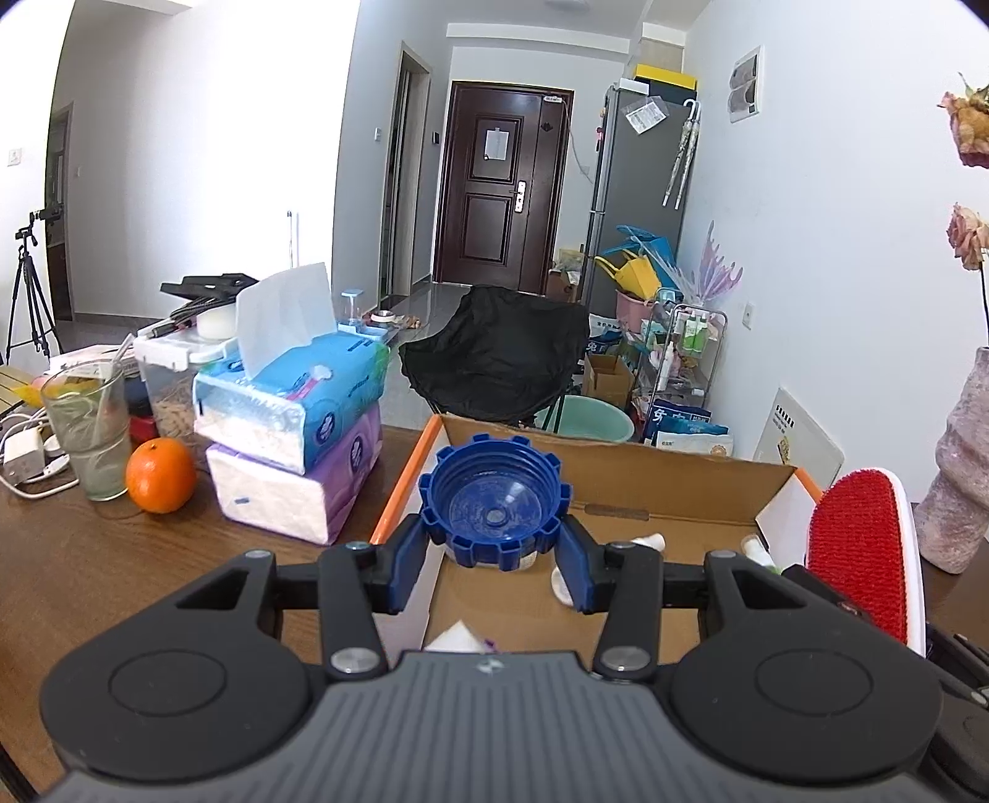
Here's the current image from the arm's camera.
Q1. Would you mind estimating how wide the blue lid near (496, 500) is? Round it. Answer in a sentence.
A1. That'd be about 5 cm.

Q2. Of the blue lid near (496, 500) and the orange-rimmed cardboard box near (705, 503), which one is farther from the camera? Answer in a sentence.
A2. The orange-rimmed cardboard box sits farther back.

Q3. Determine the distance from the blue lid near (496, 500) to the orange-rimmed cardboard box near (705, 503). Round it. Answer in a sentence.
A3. The distance is about 29 cm.

